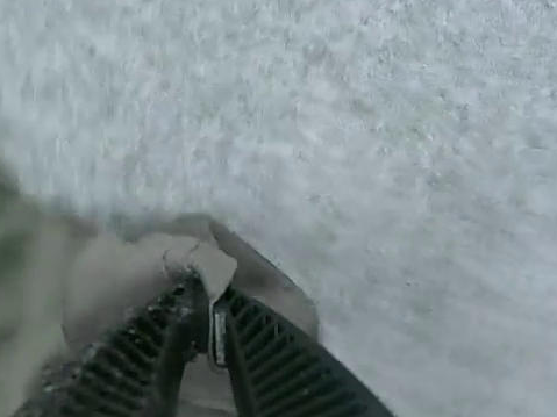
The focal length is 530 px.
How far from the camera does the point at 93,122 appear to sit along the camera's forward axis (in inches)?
8.77

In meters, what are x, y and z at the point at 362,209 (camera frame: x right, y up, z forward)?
(0.040, -0.001, 0.255)

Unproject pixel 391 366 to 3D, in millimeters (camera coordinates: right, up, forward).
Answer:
(52, -74, 248)

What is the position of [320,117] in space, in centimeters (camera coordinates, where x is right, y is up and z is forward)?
(2.0, 4.3, 25.4)

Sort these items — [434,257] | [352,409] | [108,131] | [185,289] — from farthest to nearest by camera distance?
[434,257], [108,131], [185,289], [352,409]

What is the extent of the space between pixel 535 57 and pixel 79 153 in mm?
239

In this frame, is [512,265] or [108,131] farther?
[512,265]

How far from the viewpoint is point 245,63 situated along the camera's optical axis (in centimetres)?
24.7

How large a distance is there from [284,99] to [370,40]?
0.06 m

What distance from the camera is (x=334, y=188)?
252 mm

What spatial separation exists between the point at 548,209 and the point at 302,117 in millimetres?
139

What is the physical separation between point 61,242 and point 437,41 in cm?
20.7

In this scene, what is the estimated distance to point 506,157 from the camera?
28.2 centimetres

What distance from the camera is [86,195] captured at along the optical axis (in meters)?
0.22

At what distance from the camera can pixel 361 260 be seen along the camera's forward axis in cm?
25.1

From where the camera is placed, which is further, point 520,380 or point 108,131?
point 520,380

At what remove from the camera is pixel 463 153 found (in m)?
0.28

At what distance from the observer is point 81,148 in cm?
22.0

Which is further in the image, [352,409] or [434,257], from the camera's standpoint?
[434,257]

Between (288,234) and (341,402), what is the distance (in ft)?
0.49

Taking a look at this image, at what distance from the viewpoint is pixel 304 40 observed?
25.7cm

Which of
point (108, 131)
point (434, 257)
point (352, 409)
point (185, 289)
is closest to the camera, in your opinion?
point (352, 409)

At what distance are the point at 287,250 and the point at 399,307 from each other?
0.06 metres
